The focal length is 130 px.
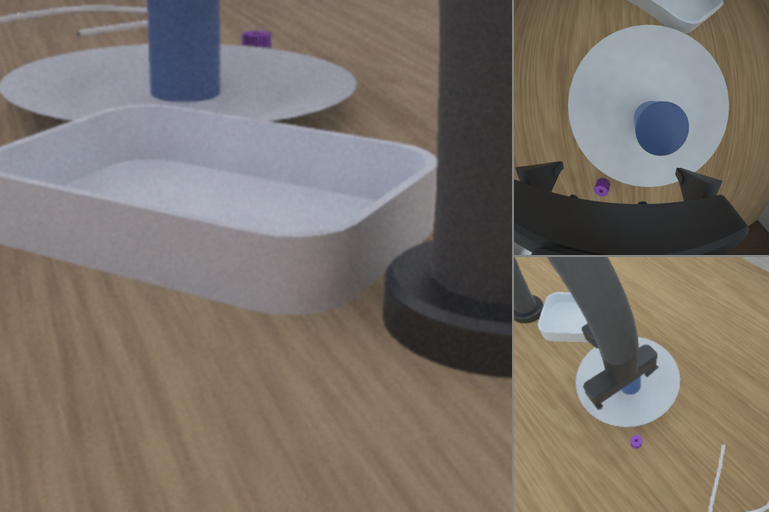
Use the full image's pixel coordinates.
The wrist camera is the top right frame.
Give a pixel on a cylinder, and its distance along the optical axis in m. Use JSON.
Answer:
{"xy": [660, 127], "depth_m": 0.106}

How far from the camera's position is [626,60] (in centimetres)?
15.1

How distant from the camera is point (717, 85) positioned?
0.160 metres

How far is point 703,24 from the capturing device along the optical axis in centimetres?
15.0

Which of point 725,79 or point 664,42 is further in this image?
point 725,79

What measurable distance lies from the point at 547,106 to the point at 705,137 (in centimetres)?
25.0

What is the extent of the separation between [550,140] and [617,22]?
21.5cm

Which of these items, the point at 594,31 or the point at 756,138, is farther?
the point at 756,138

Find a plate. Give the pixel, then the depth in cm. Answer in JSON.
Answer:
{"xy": [638, 80], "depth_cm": 16.0}

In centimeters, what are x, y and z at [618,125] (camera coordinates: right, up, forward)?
(-3.1, 0.3, 17.1)

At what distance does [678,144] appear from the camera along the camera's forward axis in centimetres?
11.0

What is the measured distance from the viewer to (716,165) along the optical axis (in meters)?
0.205

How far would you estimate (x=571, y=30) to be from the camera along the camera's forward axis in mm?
136

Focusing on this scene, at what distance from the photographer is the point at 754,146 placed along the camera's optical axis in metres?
0.209

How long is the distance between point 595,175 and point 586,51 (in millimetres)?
193

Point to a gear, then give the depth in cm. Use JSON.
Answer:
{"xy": [602, 186], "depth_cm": 17.0}

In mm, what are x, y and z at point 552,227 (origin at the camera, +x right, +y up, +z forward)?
(-31, -36, 27)

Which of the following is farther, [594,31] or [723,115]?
[723,115]

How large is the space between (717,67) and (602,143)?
0.201 metres

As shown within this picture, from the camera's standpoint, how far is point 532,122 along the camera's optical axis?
160 millimetres
